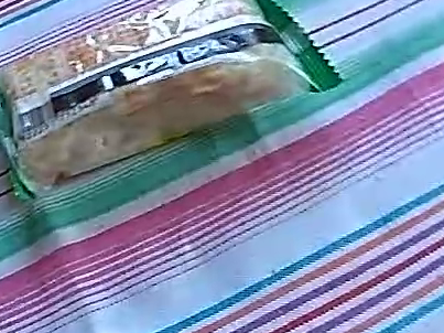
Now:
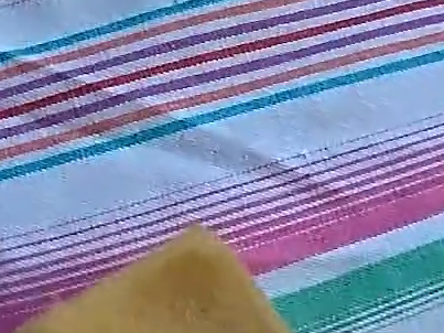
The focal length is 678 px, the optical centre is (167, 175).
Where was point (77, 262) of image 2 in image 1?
out of view
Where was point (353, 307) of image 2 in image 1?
out of view
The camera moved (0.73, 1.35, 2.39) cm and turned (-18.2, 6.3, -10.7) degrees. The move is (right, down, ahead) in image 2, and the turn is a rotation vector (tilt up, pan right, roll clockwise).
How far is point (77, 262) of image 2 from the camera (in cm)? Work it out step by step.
Match in image 1: out of view, so can't triangulate
Estimated depth ≈ 15.5 cm
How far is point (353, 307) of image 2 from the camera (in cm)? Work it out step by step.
Match in image 1: out of view, so can't triangulate
Estimated depth ≈ 15.1 cm
